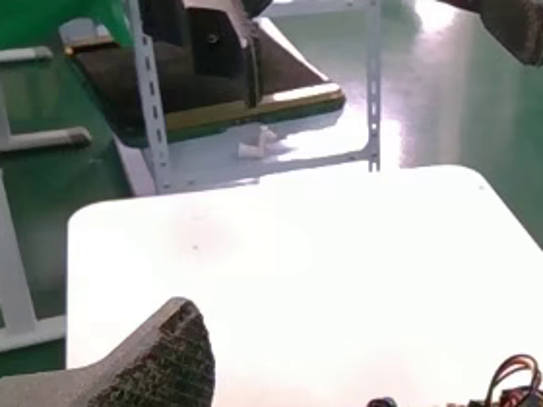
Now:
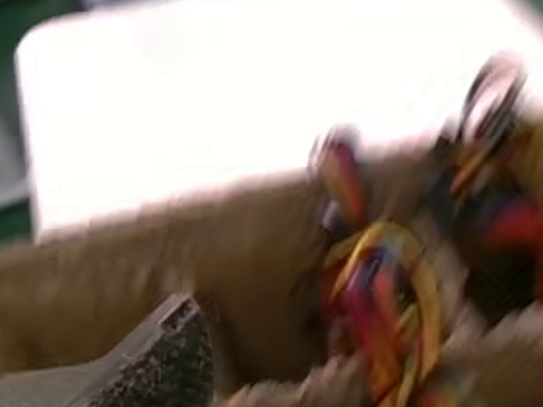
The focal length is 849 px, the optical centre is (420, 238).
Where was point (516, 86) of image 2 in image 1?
[537, 381]
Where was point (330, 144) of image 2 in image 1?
out of view
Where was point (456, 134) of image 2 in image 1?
out of view
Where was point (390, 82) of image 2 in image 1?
[408, 298]
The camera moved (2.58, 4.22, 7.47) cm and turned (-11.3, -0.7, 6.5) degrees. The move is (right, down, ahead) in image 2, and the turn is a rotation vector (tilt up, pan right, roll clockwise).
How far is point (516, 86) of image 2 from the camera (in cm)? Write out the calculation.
Same point in image 1: (537, 381)
Lens distortion: small
With the camera's turn undone = (537, 381) rotated by (11.3, 0.7, -6.5) degrees = (552, 198)
Disparity in y = 198 − 86 = 112 px
Pixels from centre = 198 − 238 = -40 px
Depth = (focal length × move down − pixels from centre × move ahead) / disparity = (849 × 4.22 − (-40) × 7.47) / 112 = (3582.78 − (-298.8)) / 112 = 3881.58 / 112 = 34.7 cm
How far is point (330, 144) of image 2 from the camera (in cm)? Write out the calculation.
Same point in image 1: out of view, so can't triangulate
Depth ≈ 35.9 cm
